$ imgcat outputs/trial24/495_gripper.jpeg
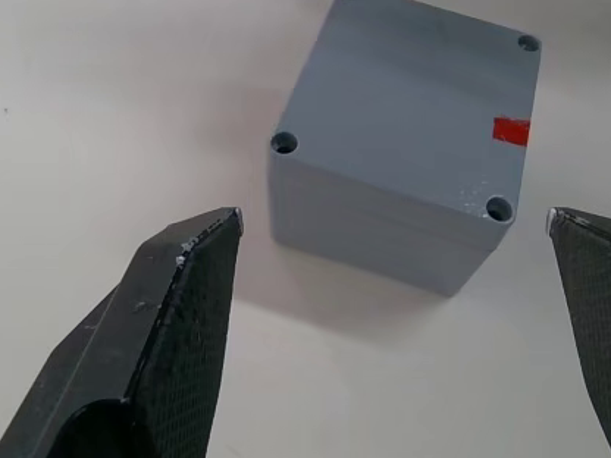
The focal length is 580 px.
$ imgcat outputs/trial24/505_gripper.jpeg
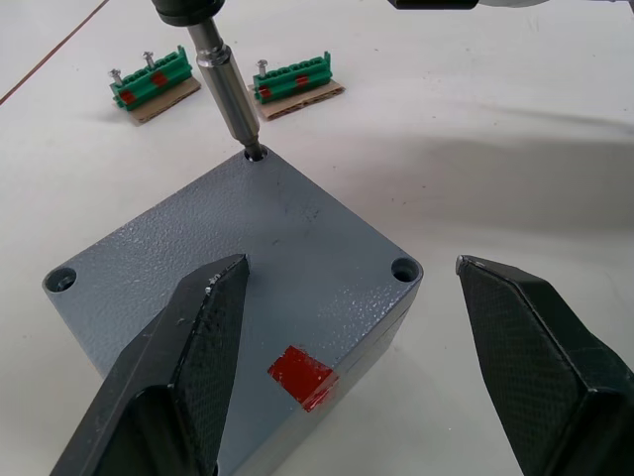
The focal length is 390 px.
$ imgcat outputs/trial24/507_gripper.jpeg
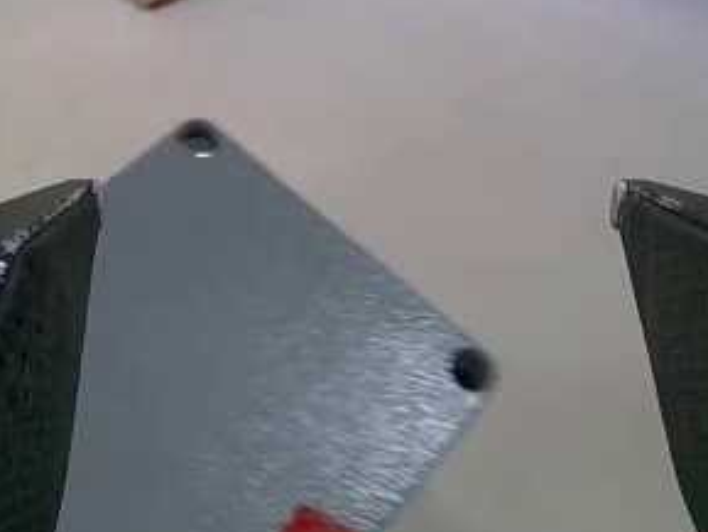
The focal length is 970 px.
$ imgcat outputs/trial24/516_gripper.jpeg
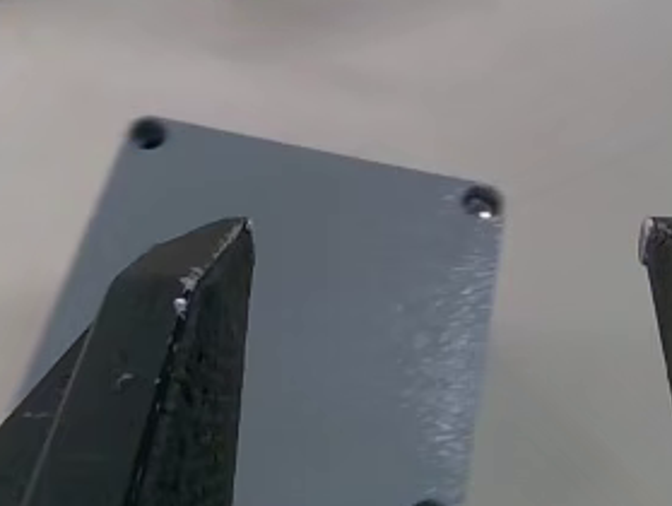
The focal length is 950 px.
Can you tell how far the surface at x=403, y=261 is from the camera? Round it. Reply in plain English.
About 18 centimetres.
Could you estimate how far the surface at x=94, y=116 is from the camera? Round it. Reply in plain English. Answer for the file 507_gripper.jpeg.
Roughly 24 centimetres from the viewpoint.
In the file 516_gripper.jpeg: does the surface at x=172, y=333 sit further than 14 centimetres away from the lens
no
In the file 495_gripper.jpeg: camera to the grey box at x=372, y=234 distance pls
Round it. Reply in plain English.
I'd estimate 18 centimetres.
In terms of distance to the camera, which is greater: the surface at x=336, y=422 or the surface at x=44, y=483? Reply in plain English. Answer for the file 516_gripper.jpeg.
I'd go with the surface at x=336, y=422.
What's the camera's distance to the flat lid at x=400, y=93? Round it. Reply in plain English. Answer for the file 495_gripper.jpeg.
Depth: 17 centimetres.
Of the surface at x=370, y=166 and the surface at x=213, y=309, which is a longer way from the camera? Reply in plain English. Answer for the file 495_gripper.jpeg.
My answer is the surface at x=370, y=166.
